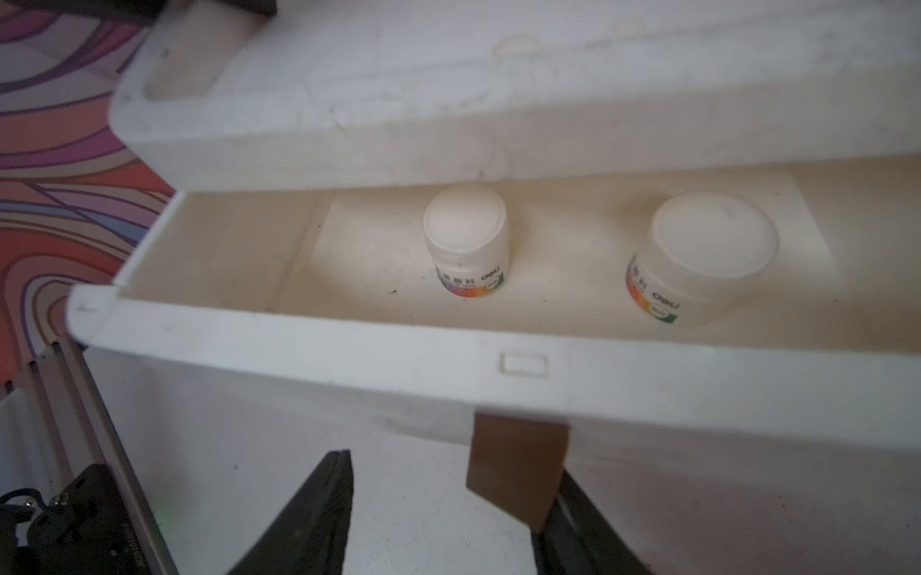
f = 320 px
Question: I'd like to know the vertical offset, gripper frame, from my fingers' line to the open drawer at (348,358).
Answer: up 4 centimetres

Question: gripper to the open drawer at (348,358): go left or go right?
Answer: left

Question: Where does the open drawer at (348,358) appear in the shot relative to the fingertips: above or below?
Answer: above

